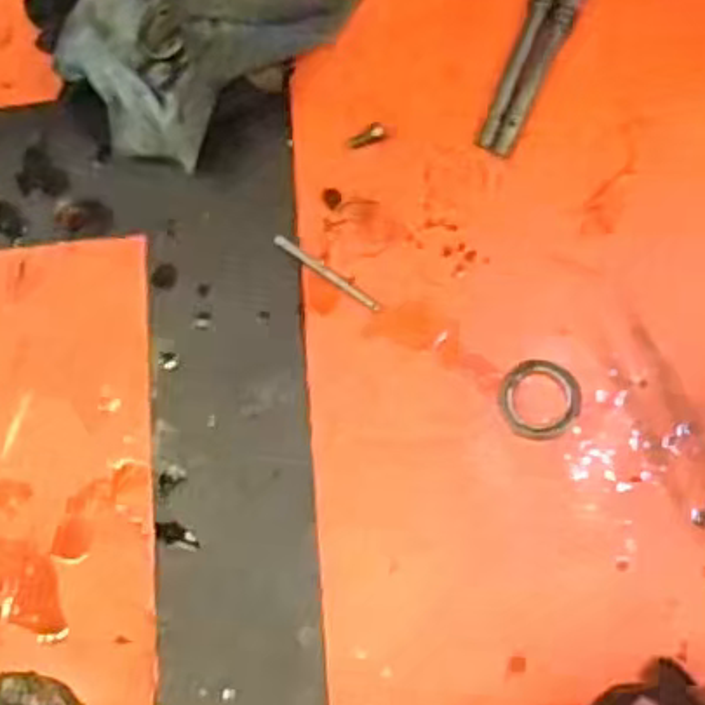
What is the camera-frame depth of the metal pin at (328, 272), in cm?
62.0
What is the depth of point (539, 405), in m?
0.59
